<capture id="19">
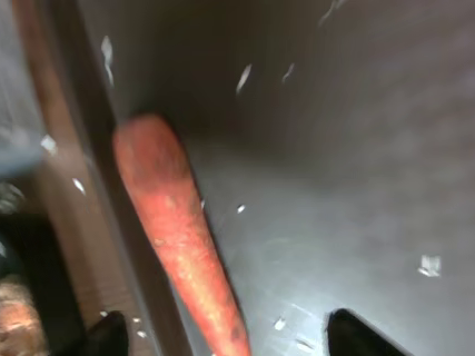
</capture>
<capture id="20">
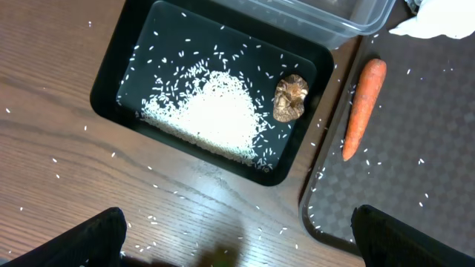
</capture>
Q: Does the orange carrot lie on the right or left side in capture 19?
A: left
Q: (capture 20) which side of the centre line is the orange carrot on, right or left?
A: right
